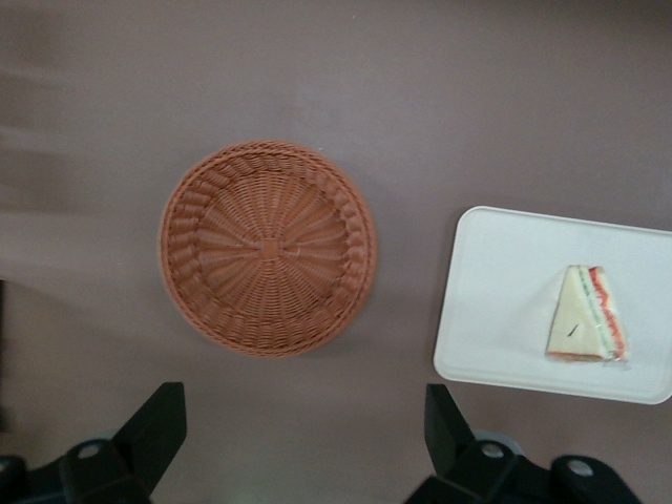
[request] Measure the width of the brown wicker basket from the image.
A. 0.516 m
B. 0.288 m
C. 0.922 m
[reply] B.
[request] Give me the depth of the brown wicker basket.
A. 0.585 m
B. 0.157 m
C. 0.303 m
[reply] A.
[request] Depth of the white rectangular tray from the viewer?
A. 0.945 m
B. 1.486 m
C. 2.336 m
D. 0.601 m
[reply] D.
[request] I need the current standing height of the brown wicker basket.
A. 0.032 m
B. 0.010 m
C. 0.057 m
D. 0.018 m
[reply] C.
